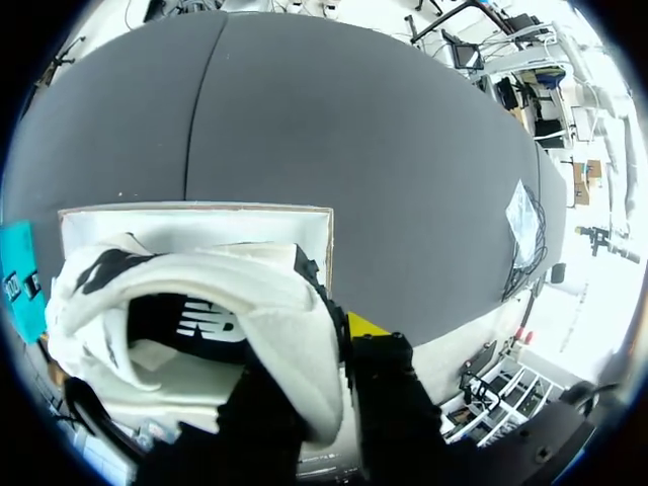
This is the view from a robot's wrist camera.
The spot at (244, 186) sits 26.9 cm from the camera.
The range from the camera to the spot at (311, 99) is 27.2 cm.
Seen from the camera, the spot at (424, 84) lies at a depth of 32.3 cm.
From the viewpoint of this photo, the spot at (501, 183) is 44.5 cm away.
From the viewpoint of this photo, the spot at (369, 224) is 33.3 cm away.
The spot at (359, 222) is at a depth of 32.8 cm.
In the real scene, the spot at (249, 201) and the spot at (501, 183) are separated by 63.6 cm, point to point.
